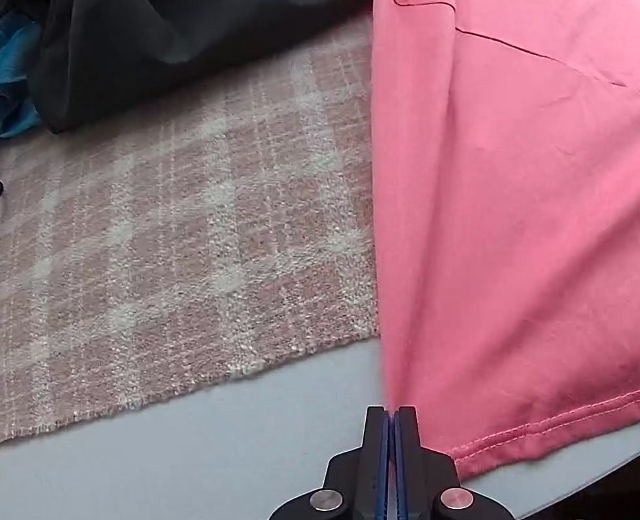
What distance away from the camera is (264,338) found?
134 mm

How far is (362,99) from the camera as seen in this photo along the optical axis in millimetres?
172

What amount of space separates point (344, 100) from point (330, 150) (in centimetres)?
3.0

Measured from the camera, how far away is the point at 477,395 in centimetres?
11.7

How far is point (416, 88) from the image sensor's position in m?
0.163

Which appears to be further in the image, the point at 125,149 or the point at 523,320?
the point at 125,149

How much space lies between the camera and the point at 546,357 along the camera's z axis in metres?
0.117

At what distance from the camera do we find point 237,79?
0.186m

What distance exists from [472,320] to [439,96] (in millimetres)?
98

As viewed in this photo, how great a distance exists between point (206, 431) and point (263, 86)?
152 millimetres

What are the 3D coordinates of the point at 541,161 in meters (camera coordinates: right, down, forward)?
(0.091, -0.045, 0.149)

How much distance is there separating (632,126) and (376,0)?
0.497 feet

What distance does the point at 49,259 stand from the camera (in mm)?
159

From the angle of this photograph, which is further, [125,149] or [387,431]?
[125,149]

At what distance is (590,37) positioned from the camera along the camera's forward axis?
0.184 m

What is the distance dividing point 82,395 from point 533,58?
0.264m

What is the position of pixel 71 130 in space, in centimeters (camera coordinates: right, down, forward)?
(-14.2, -7.6, 18.8)

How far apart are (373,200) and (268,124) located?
0.063m

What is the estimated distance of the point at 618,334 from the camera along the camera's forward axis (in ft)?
0.378

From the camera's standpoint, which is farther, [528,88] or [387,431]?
[528,88]

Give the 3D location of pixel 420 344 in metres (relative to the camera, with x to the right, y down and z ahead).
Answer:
(0.032, 0.027, 0.126)
